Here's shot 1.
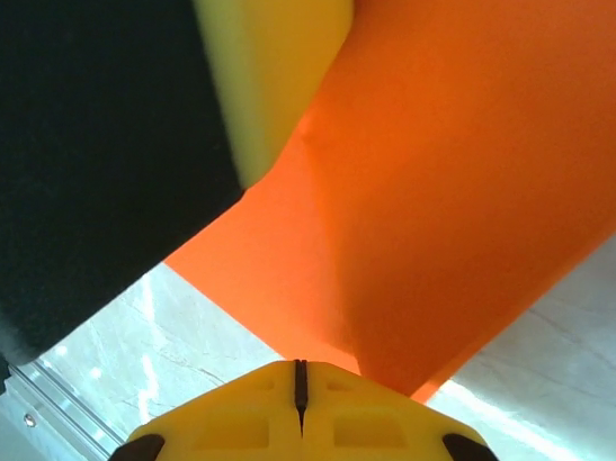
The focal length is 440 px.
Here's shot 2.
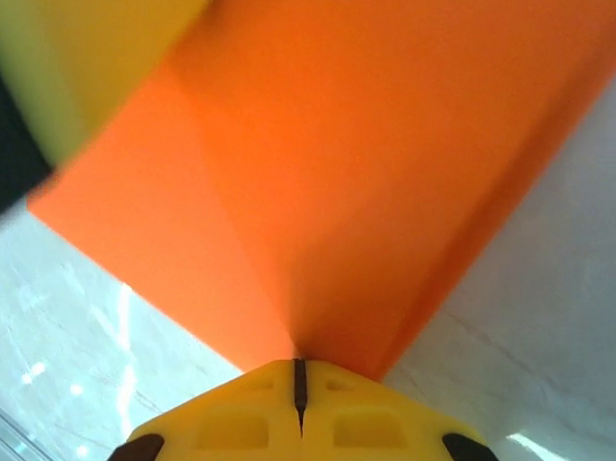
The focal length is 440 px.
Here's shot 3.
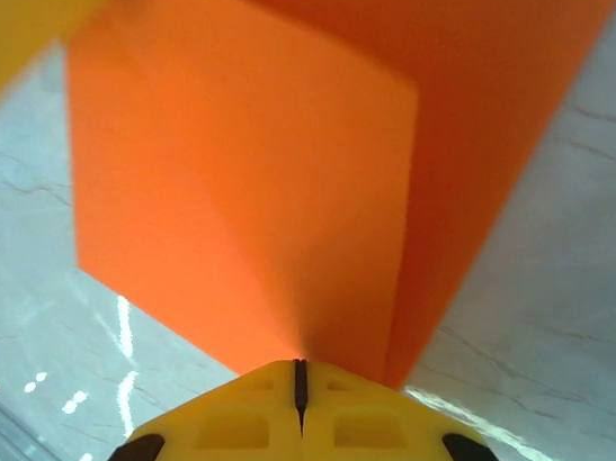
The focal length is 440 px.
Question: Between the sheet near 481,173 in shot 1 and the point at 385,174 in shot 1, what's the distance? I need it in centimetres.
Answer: 1.7 cm

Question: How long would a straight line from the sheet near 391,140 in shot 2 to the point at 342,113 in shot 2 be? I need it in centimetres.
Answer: 0.8 cm

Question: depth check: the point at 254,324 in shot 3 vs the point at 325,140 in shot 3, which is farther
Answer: the point at 254,324 in shot 3

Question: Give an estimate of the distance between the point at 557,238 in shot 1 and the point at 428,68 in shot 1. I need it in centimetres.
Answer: 3.5 cm

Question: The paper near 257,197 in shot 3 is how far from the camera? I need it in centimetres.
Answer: 8.6 cm

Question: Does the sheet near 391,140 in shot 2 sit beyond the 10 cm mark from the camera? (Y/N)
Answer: N

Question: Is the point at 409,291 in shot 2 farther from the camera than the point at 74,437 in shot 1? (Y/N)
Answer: N

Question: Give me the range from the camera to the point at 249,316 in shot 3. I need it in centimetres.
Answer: 10.2 cm

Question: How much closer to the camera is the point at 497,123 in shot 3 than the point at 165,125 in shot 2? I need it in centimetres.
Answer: 2.0 cm

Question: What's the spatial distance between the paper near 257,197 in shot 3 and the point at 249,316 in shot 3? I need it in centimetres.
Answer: 3.1 cm

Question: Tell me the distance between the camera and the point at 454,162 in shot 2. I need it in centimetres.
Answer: 6.1 cm

